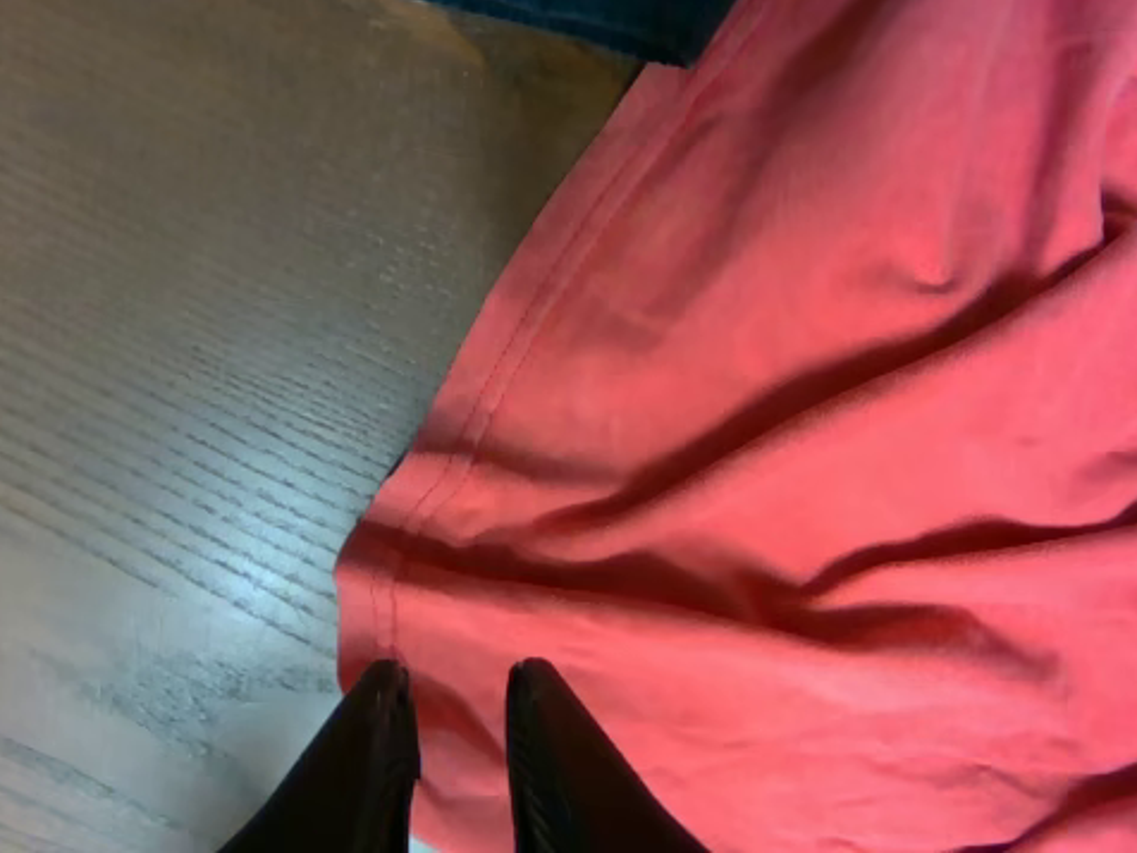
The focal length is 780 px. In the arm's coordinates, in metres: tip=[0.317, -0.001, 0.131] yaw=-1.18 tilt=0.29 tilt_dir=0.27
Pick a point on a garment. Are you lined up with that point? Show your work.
Garment: pixel (803, 483)
Where the gripper would land: (441, 459)
Gap right in the picture ~ 0.112 m
Gap up in the picture ~ -0.007 m
Picture right, in the arm's axes = (cos(yaw), sin(yaw)) = (cos(-1.18), sin(-1.18)) = (0.381, -0.925)
Picture up, in the arm's axes = (-sin(yaw), cos(yaw)) = (0.925, 0.381)
Move = gap right * picture right + gap up * picture up = 0.112 * (0.381, -0.925) + (-0.007) * (0.925, 0.381) = (0.036, -0.106) m
Goal = tip + move = (0.317, -0.001) + (0.036, -0.106) = (0.353, -0.107) m
Length of the move = sqrt(0.036**2 + (-0.106)**2) = 0.112 m
Lined up (within 0.02 m)? 0.112 >= 0.02, so no
